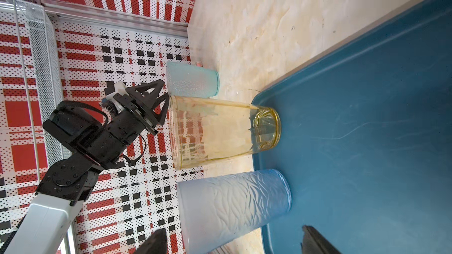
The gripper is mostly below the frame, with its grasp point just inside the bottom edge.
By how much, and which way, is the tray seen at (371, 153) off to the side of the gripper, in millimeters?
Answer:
117 millimeters to the right
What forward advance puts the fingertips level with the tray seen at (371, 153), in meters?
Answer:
0.063 meters
